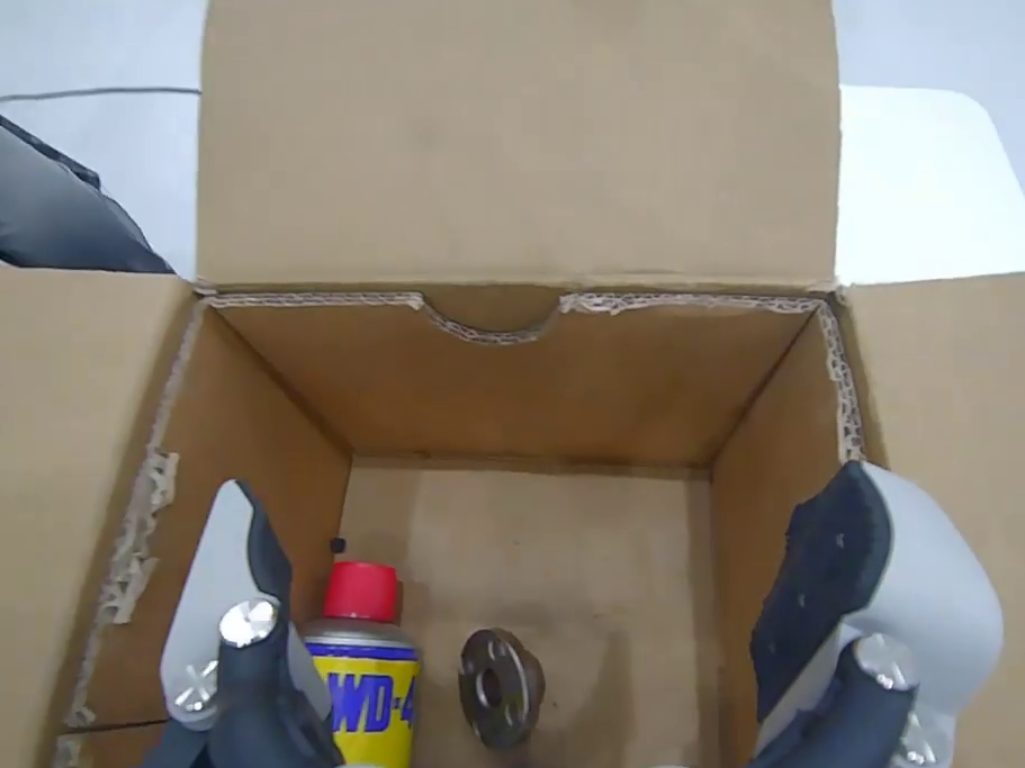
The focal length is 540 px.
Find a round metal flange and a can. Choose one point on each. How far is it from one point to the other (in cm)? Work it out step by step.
Round metal flange: pixel (498, 680), depth ≈ 25.1 cm
Can: pixel (369, 663), depth ≈ 23.3 cm
Gap across the image ≈ 5.7 cm
Depth gap = 25.1 - 23.3 = 1.8 cm
Total distance = sqrt(gap across the image^2 + depth gap^2) = sqrt(5.7^2 + 1.8^2) = 6.0 cm
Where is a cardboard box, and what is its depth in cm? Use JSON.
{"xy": [519, 322], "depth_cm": 20.4}
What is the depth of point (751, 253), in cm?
17.4
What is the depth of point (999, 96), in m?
1.38
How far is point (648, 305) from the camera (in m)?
0.18
